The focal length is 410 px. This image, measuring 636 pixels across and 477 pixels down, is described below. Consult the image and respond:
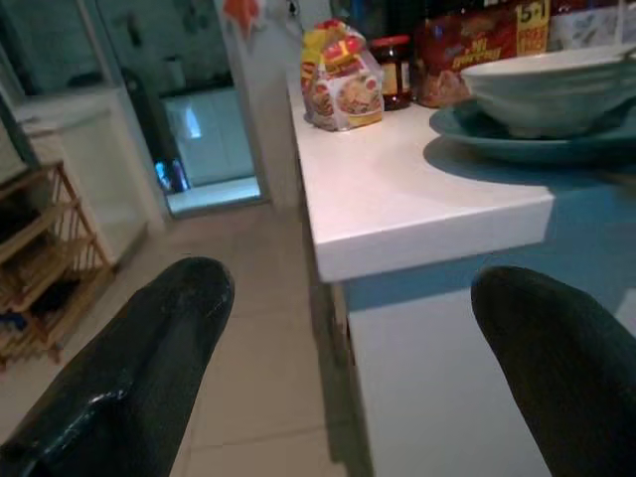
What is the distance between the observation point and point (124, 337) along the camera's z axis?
0.215 feet

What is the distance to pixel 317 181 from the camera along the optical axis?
396 millimetres

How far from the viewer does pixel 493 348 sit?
0.320ft

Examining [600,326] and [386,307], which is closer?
[600,326]

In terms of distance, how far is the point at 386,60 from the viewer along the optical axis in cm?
61.9

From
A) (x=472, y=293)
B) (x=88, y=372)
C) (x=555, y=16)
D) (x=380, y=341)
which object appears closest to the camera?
(x=88, y=372)

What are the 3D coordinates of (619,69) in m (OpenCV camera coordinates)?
(0.216, -0.122, 0.292)

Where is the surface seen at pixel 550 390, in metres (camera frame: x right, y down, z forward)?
(0.042, 0.028, 0.074)

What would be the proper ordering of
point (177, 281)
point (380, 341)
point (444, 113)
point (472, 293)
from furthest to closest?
1. point (444, 113)
2. point (380, 341)
3. point (472, 293)
4. point (177, 281)

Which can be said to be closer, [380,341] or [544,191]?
[544,191]

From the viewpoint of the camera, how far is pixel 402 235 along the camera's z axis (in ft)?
0.922

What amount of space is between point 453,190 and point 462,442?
0.270 meters

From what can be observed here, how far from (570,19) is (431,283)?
495 millimetres

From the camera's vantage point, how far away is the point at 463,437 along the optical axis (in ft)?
1.343

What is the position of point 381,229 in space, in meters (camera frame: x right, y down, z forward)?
(0.040, -0.006, 0.281)

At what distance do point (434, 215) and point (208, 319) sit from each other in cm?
22.5

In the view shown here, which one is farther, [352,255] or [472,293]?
[352,255]

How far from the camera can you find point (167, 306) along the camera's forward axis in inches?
2.87

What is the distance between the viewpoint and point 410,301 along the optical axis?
0.320 m

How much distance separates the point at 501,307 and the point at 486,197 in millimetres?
221

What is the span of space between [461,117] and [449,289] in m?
0.200

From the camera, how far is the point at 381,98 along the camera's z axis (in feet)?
1.906

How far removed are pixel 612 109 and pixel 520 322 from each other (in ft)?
1.103
